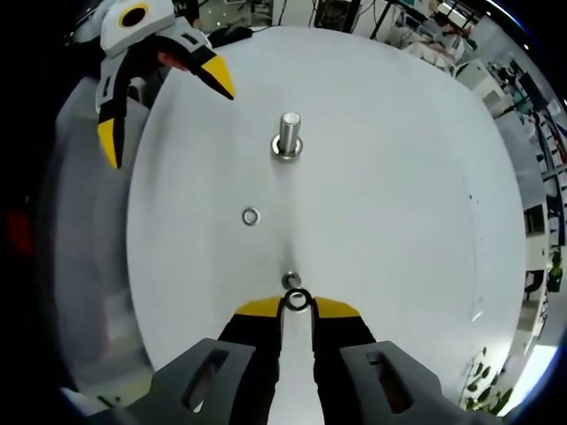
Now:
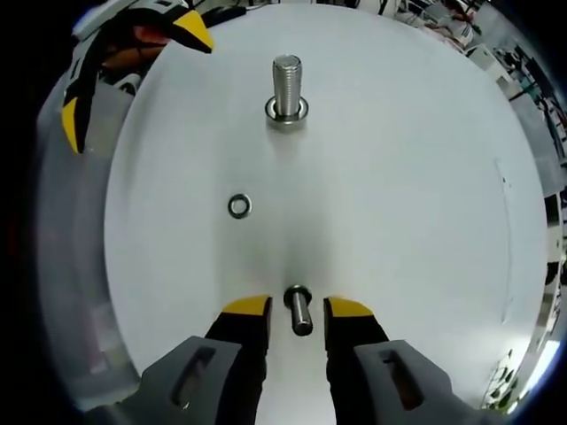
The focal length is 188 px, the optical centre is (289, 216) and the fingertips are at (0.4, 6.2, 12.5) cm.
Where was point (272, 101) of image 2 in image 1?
[276, 138]
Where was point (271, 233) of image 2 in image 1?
[272, 238]
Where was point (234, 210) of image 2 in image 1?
[246, 219]
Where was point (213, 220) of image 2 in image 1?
[226, 227]
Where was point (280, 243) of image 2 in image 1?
[280, 250]
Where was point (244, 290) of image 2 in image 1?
[251, 290]
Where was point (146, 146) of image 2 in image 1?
[167, 162]
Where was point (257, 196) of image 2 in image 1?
[263, 210]
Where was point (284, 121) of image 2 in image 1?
[284, 156]
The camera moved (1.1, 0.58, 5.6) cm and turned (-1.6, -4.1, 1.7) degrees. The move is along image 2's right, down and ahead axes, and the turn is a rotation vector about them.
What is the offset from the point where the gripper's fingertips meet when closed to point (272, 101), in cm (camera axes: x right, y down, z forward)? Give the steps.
Match in image 1: (276, 138)
Lens distortion: too large to triangulate
Depth by eye ≈ 13.8 cm
Right of the camera ≈ -1.5 cm
Down from the camera ≈ -9.8 cm
Offset = (right, down, depth) - fingertips = (-1.5, -9.8, 13.8) - (0.4, 6.2, 12.5) = (-1.9, -16.0, 1.3) cm
Would the fingertips close on that exact spot? no
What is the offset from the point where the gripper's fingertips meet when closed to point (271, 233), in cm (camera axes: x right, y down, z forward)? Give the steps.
Match in image 1: (272, 238)
Lens distortion: small
Without the rotation = (272, 238) rotated by (1.6, 4.1, -1.7) degrees = (286, 233)
Disparity in x = 286 - 271 = 15 px
Pixels from centre = 286 - 289 = -3 px
Depth = (focal length * move right - pixels from centre * move ahead) / disparity = (188 * 1.1 - (-3) * 5.6) / 15 = (206.8 - (-16.8)) / 15 = 223.6 / 15 = 14.9 cm
Right of the camera = (x - centre x) * depth / focal length = (271 - 289) * 14.9 / 188 = -1.4 cm
Down from the camera = (y - centre y) * depth / focal length = (233 - 216) * 14.9 / 188 = 1.3 cm
Offset = (right, down, depth) - fingertips = (-1.4, 1.3, 14.9) - (0.4, 6.2, 12.5) = (-1.8, -4.9, 2.4) cm
Would the fingertips close on that exact spot? no
